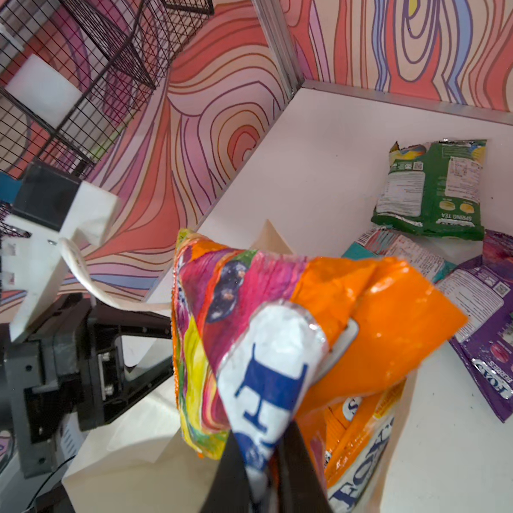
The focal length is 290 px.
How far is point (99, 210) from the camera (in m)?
0.17
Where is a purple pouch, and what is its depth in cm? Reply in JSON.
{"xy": [505, 311], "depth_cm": 30.2}
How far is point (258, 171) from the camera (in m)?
0.60
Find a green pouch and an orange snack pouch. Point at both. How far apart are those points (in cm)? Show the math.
Green pouch: at (432, 190), depth ≈ 39.7 cm
Orange snack pouch: at (355, 329), depth ≈ 6.9 cm
Gap across the image ≈ 23.6 cm
Depth gap = 39.7 - 6.9 = 32.8 cm
Total distance = sqrt(gap across the image^2 + depth gap^2) = sqrt(23.6^2 + 32.8^2) = 40.4 cm
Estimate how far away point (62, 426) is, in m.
0.16
